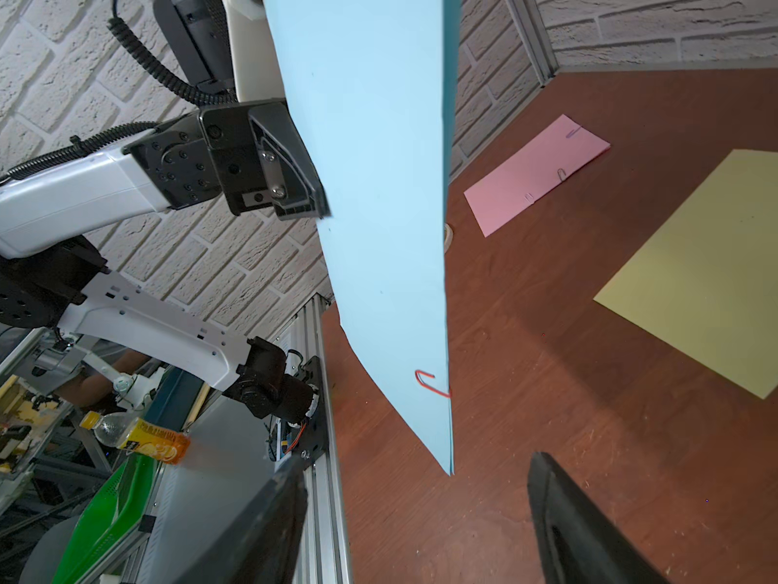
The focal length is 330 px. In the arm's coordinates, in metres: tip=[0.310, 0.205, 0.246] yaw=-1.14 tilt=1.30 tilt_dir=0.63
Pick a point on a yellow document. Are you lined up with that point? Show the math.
Yellow document: at (757, 273)
Where the gripper would land, going straight down: (617, 569)
Offset right in the picture ≈ 0.176 m
Offset up in the picture ≈ 0.170 m
Picture right, in the arm's axes = (cos(yaw), sin(yaw)) = (cos(-1.14), sin(-1.14)) = (0.418, -0.909)
Picture up, in the arm's axes = (-sin(yaw), cos(yaw)) = (0.909, 0.418)
Move = offset right × picture right + offset up × picture up = 0.176 × (0.418, -0.909) + 0.170 × (0.909, 0.418) = (0.228, -0.089) m
Target = tip + move = (0.310, 0.205) + (0.228, -0.089) = (0.538, 0.116) m
Length of the move = √(0.228² + (-0.089)²) = 0.245 m
Lined up (within 0.02 m)? 0.245 ≥ 0.02, so no
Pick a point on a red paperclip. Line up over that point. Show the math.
Red paperclip: at (432, 383)
Where the gripper would land, going straight down: (617, 569)
Offset right in the picture ≈ -0.013 m
Offset up in the picture ≈ 0.043 m
Picture right, in the arm's axes = (cos(yaw), sin(yaw)) = (cos(-1.14), sin(-1.14)) = (0.418, -0.909)
Picture up, in the arm's axes = (-sin(yaw), cos(yaw)) = (0.909, 0.418)
Move = offset right × picture right + offset up × picture up = -0.013 × (0.418, -0.909) + 0.043 × (0.909, 0.418) = (0.034, 0.030) m
Target = tip + move = (0.310, 0.205) + (0.034, 0.030) = (0.344, 0.235) m
Length of the move = √(0.034² + 0.030²) = 0.045 m
Lined up already (within 0.02 m)? 0.045 ≥ 0.02, so no
